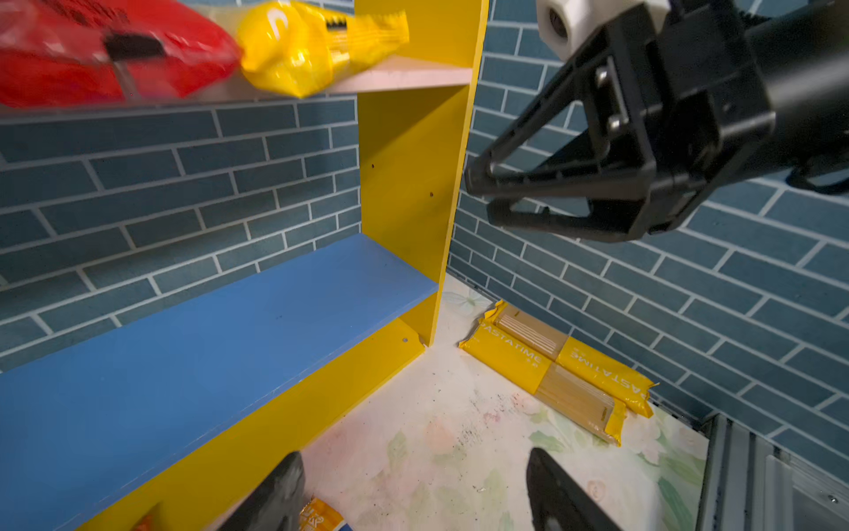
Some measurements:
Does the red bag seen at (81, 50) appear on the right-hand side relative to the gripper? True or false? False.
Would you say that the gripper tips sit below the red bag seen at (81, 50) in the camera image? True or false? True.
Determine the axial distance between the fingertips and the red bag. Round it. Approx. 7cm.
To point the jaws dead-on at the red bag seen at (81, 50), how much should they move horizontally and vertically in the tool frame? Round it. 11cm to the left; 11cm up.
